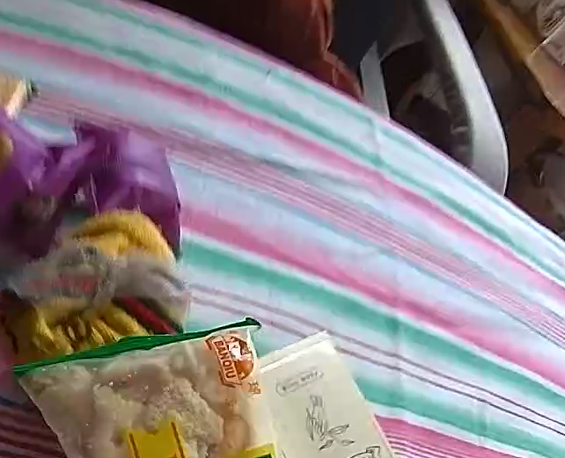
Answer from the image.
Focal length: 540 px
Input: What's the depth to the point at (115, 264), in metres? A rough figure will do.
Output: 0.17 metres
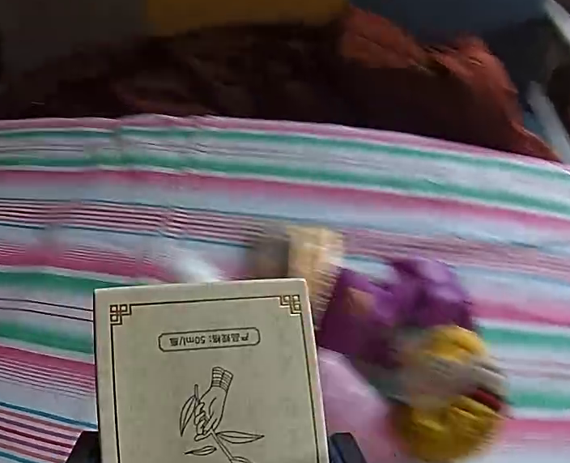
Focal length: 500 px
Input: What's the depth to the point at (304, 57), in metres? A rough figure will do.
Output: 0.71 metres
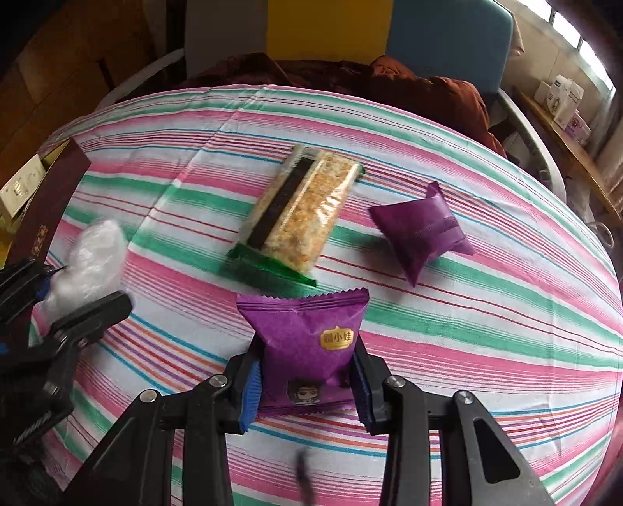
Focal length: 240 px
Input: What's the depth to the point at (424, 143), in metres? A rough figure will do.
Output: 0.20 metres
